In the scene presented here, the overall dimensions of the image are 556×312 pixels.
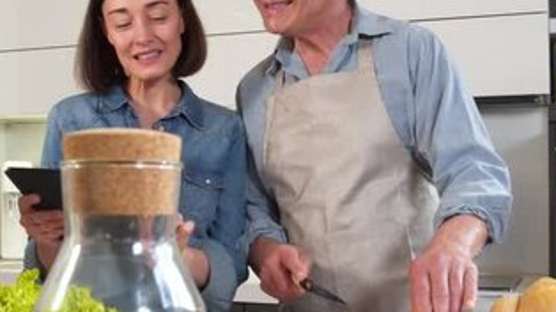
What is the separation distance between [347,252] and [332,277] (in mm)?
61

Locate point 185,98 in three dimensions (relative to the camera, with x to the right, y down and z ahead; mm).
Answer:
(-176, -109, 1670)

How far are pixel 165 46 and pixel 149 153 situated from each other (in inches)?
43.4

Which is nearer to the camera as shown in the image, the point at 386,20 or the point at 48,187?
the point at 48,187

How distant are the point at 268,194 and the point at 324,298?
246 mm

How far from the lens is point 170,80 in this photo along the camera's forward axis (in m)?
1.70

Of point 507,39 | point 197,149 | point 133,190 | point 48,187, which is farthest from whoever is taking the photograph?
point 507,39

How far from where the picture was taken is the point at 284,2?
1692mm

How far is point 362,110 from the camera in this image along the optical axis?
1746mm

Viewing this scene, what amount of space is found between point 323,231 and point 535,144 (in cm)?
147

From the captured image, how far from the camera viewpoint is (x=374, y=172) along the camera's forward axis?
69.1 inches

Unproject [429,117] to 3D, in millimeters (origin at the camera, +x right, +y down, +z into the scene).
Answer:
(287, -72, 1684)

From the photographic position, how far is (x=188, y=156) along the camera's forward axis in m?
1.64

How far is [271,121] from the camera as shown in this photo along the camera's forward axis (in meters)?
1.79

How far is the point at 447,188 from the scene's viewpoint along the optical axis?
1540 millimetres

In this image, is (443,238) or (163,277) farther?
(443,238)

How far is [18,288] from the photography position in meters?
0.92

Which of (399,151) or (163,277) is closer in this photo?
(163,277)

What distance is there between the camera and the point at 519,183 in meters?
3.00

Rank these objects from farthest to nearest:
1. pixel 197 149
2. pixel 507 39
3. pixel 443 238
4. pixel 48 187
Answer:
pixel 507 39, pixel 197 149, pixel 443 238, pixel 48 187

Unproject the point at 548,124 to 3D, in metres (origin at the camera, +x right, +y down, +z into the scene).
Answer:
(0.84, -0.10, 2.77)

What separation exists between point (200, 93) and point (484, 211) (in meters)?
1.86

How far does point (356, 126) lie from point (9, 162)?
2.43m
